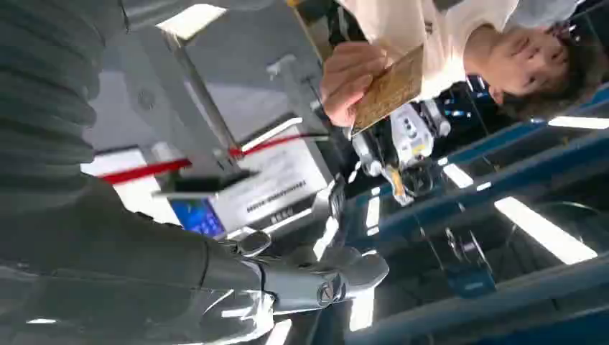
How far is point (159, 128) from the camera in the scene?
55.53 inches

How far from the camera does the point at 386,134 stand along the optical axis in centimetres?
201.1

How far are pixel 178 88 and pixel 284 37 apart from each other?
5.875 ft

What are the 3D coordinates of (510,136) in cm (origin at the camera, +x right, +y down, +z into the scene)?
(346.5, -65.3, 518.1)

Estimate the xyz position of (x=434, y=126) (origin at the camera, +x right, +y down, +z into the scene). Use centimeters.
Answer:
(88.0, -33.1, 210.0)

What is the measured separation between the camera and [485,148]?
17.333ft

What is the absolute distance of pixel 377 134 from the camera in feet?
6.83

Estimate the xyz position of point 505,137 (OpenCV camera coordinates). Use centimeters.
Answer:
(338.3, -63.1, 520.6)

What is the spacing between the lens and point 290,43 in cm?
312.3

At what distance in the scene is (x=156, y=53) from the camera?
141.7 centimetres

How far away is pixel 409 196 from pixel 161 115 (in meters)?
1.63

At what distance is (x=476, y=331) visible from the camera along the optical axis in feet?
7.45

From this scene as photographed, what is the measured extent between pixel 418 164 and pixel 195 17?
6.151 feet

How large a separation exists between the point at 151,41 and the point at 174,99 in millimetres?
311

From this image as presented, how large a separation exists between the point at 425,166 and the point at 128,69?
184.0 centimetres

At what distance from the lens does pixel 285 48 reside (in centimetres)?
320.3

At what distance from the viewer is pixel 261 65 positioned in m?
3.28
